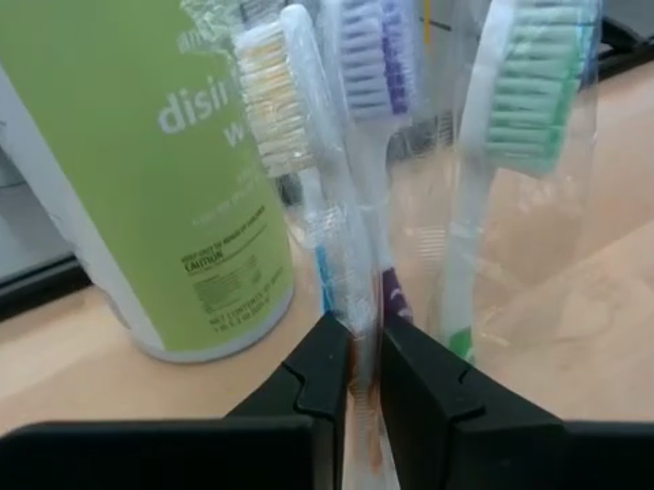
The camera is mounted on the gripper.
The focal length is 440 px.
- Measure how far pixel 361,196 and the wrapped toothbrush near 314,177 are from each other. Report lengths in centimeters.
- 1.1 centimeters
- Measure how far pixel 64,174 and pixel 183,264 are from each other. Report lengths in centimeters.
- 5.8 centimeters
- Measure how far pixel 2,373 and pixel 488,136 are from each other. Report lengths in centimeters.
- 28.8 centimeters
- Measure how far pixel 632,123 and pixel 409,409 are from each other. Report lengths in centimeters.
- 40.7 centimeters
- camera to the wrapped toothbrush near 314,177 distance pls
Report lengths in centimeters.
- 8.7 centimeters
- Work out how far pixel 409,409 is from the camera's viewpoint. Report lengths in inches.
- 3.0 inches
